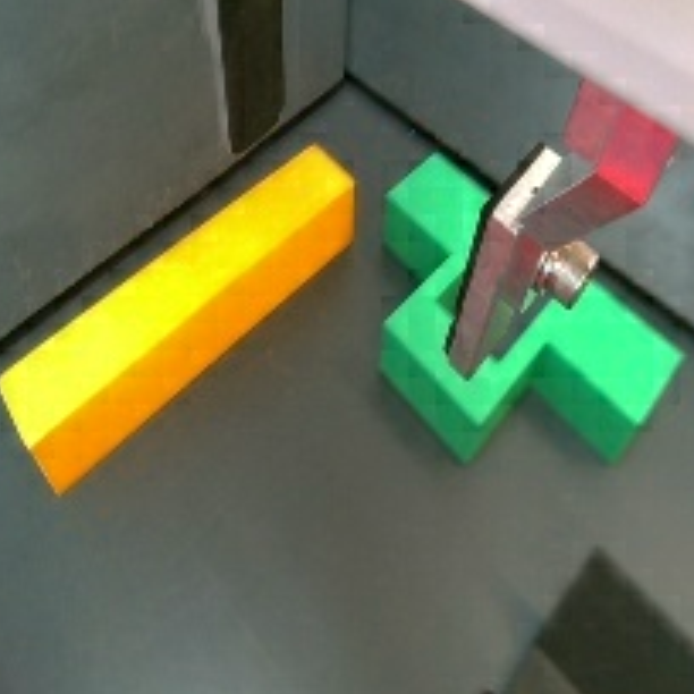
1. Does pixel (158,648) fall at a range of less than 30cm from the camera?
Yes
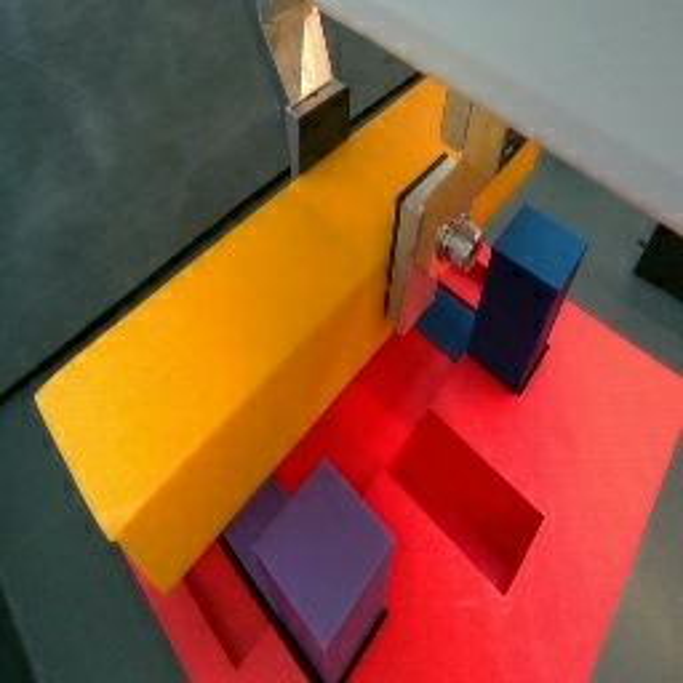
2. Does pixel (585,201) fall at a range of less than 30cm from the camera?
No
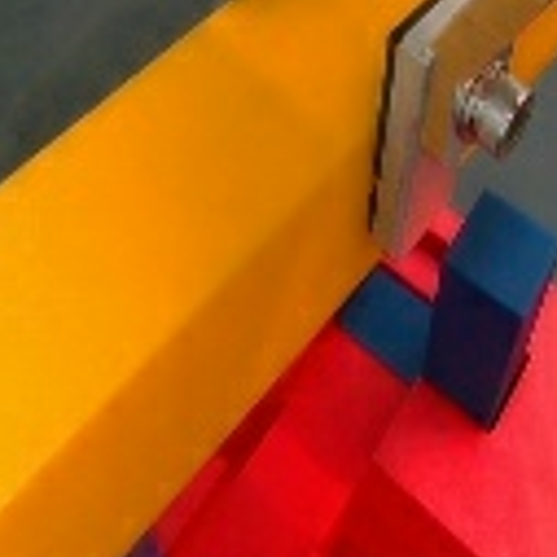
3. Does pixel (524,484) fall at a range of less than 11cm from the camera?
No
